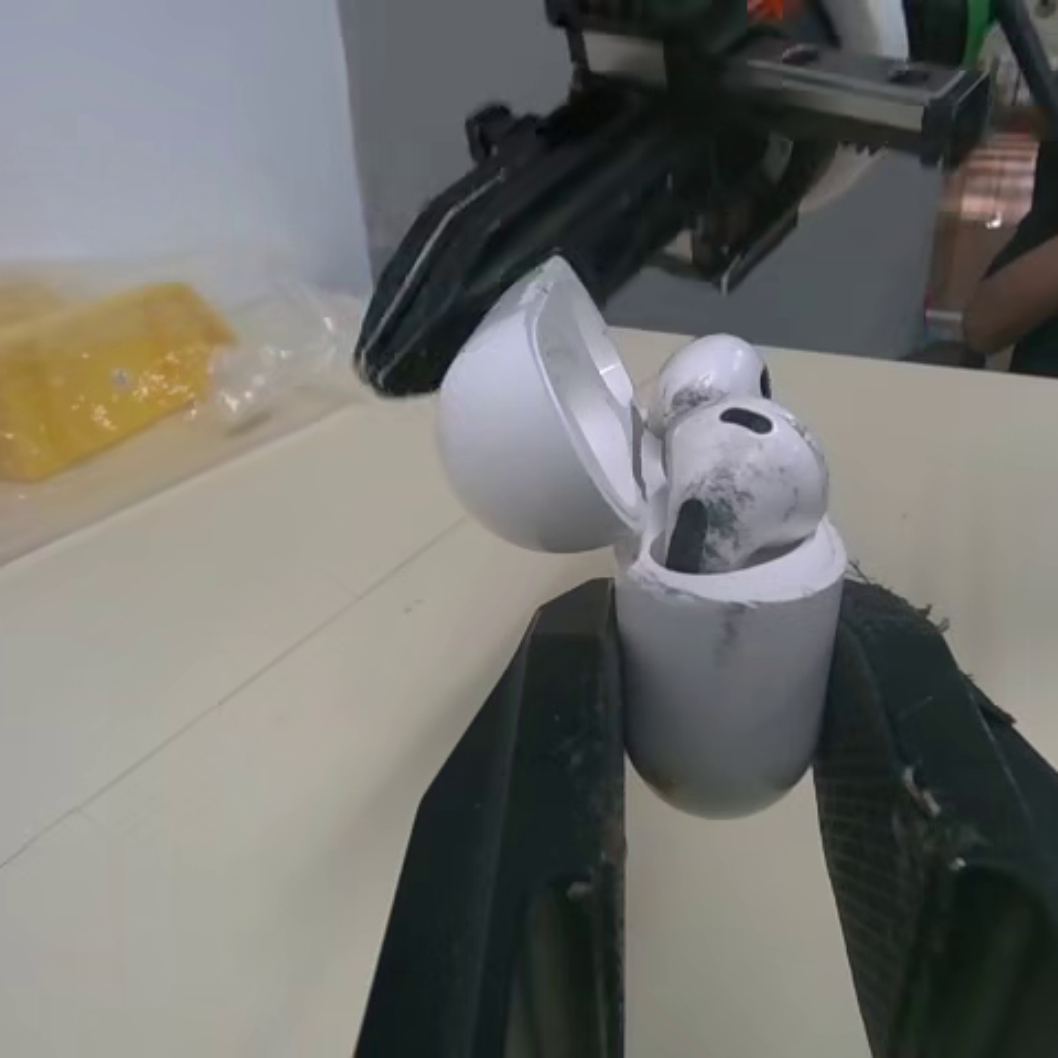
True or false: from the camera, it is false that the lid is right of the earbud at pixel column 746, row 472? -> True
If the lid drifted to the right in the image, would it gain clearance from the earbud at pixel column 746, row 472? -> No
